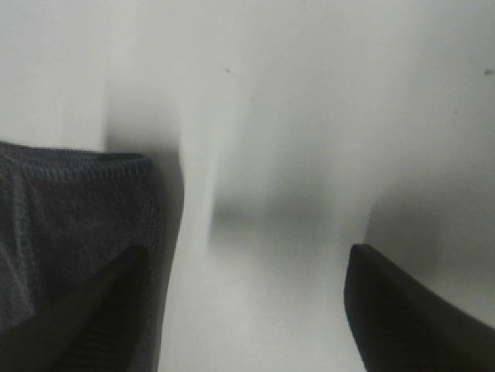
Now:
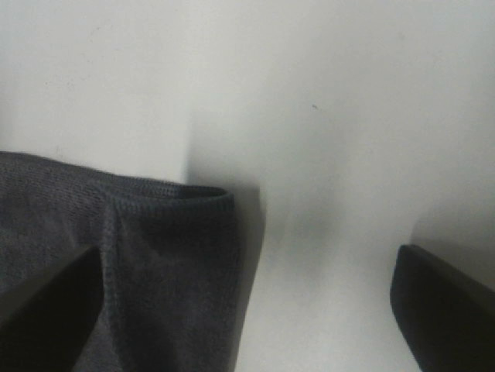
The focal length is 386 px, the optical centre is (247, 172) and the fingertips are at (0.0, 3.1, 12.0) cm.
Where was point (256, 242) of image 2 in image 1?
[177, 202]
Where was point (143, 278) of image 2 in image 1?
[62, 245]
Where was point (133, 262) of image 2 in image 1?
[49, 229]
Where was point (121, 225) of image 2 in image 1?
[32, 192]
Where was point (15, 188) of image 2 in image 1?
out of view
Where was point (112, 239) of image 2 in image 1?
[24, 208]
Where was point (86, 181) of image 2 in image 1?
out of view
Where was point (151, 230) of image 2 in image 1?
[63, 195]
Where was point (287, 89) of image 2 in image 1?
[201, 54]
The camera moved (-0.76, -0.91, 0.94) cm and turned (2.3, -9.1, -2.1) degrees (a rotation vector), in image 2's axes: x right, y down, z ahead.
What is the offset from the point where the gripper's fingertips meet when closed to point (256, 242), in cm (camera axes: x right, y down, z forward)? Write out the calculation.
Match in image 1: (177, 202)
Lens distortion: small
Corrected for the turn = (177, 202) rotated by (-2.3, 9.1, 2.1) degrees = (238, 216)
Parallax in y = 216 − 242 = -26 px
Pixels from centre = 216 − 172 = 44 px
Depth = (focal length × move down − pixels from centre × move ahead) ÷ parallax = (386 × (-0.91) − 44 × 0.94) ÷ (-26) = (-351.26 − 41.36) ÷ (-26) = -392.62 ÷ (-26) = 15.1 cm
Right of the camera = (x − centre x) × depth ÷ focal length = (256 − 247) × 15.1 ÷ 386 = 0.4 cm
Down from the camera = (y − centre y) × depth ÷ focal length = (242 − 172) × 15.1 ÷ 386 = 2.7 cm
Offset = (right, down, depth) − fingertips = (0.4, 2.7, 15.1) − (0.0, 3.1, 12.0) = (0.4, -0.4, 3.1) cm
Between the fingers? no
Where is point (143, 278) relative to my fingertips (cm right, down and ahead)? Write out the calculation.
Match in image 1: (62, 245)
Lens distortion: small
Corrected for the turn = (62, 245) rotated by (-2.3, 9.1, 2.1) degrees = (129, 251)
Parallax in y = 251 − 278 = -27 px
Pixels from centre = 251 − 172 = 79 px
Depth = (focal length × move down − pixels from centre × move ahead) ÷ parallax = (386 × (-0.91) − 79 × 0.94) ÷ (-27) = (-351.26 − 74.26) ÷ (-27) = -425.52 ÷ (-27) = 15.8 cm
Right of the camera = (x − centre x) × depth ÷ focal length = (143 − 247) × 15.8 ÷ 386 = -4.3 cm
Down from the camera = (y − centre y) × depth ÷ focal length = (278 − 172) × 15.8 ÷ 386 = 4.3 cm
Offset = (right, down, depth) − fingertips = (-4.3, 4.3, 15.8) − (0.0, 3.1, 12.0) = (-4.3, 1.2, 3.8) cm
Between the fingers? no
